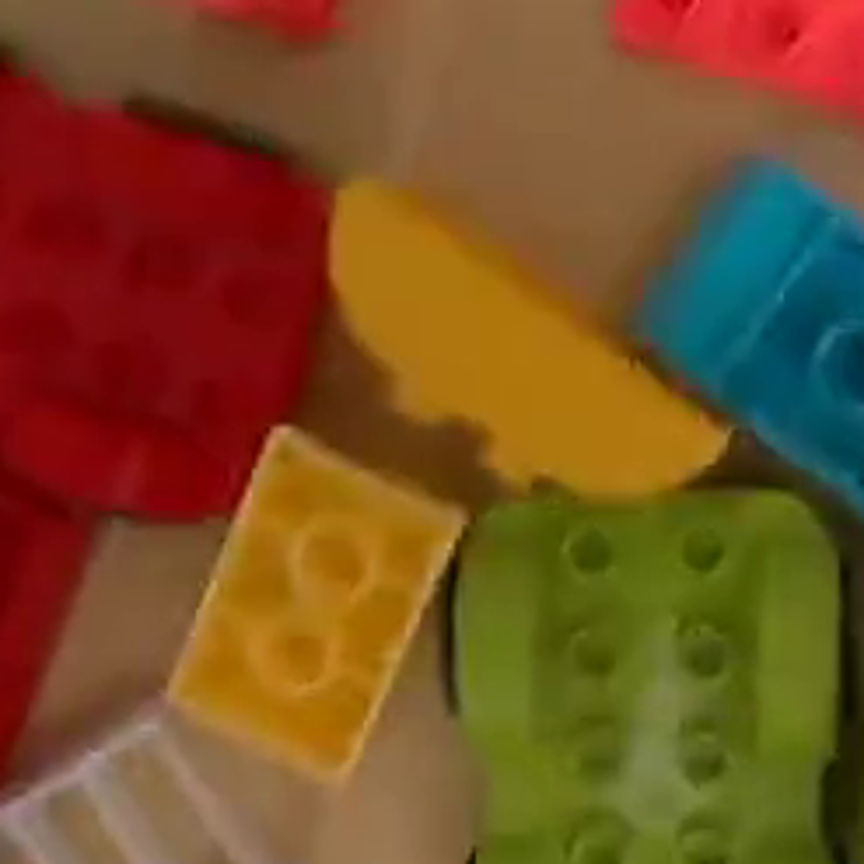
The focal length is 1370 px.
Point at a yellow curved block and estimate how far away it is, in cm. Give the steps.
Position in the image: (473, 348)
Endpoints: (333, 238), (655, 491)
Span in the image = sqrt((655 - 333)**2 + (491 - 238)**2) = 410 px
Actual span ~ 5.8 cm
Depth = focal length * actual span / span in the image = 1370 * 5.8 / 410 = 19.4 cm
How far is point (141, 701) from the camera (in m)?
0.24
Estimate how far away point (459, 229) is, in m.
0.20
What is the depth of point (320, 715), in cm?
21.4
